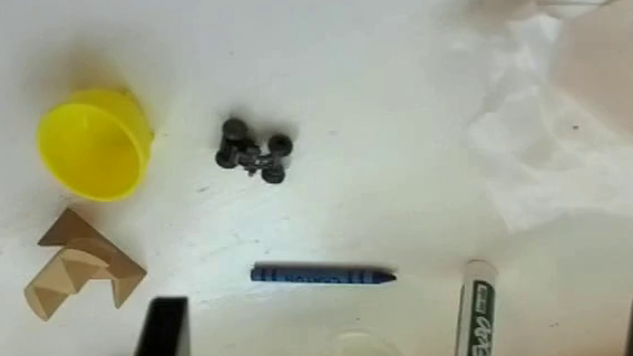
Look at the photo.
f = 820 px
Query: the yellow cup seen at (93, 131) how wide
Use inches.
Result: Around 2.4 inches, I'd say.
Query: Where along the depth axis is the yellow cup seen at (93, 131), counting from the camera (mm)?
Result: About 435 millimeters.
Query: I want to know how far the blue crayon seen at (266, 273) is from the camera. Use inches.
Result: 19.4 inches from the camera.
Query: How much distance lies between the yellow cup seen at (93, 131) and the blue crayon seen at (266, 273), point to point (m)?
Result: The distance is about 0.136 meters.
